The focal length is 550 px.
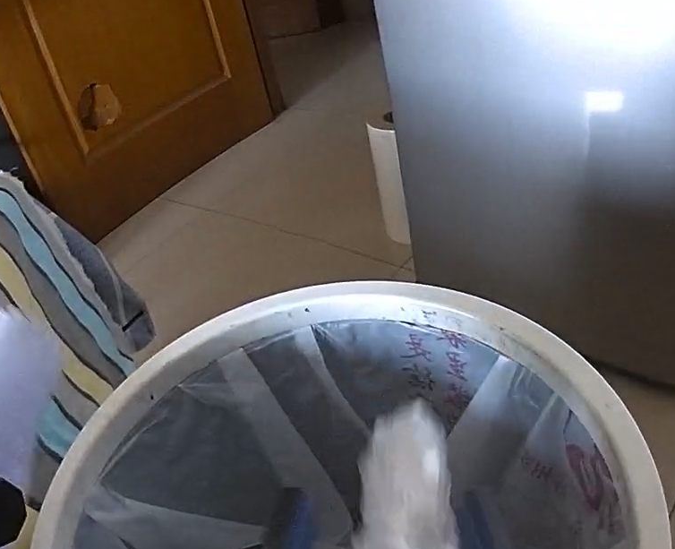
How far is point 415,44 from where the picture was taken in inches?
24.41

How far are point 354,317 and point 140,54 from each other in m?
1.340

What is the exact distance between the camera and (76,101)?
48.35 inches

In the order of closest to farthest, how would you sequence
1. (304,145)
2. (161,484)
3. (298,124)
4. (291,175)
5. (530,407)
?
1. (530,407)
2. (161,484)
3. (291,175)
4. (304,145)
5. (298,124)

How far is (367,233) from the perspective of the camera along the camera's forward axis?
1127 millimetres

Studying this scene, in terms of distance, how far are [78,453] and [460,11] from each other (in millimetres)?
557

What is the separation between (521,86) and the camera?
561 millimetres

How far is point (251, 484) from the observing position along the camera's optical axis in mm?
292

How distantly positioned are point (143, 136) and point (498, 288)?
105.7cm

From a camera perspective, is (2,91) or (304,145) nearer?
(2,91)

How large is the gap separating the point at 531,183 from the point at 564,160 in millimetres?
59

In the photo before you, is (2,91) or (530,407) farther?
(2,91)

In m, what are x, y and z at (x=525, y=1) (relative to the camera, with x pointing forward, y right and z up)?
(0.495, 0.182, 0.288)

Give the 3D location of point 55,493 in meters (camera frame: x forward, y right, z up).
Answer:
(0.199, -0.123, -0.087)

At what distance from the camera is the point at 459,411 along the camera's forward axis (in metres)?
0.255

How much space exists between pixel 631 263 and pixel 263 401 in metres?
0.510

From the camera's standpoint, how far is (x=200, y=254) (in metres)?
1.202

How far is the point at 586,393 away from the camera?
0.603 feet

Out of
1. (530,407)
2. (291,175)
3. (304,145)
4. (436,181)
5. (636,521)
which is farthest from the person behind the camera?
(304,145)

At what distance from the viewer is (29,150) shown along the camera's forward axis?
1171mm

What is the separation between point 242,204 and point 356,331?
44.10 inches

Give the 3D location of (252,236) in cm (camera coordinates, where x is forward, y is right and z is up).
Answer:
(120.9, -18.8, 8.5)

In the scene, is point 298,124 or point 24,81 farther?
point 298,124
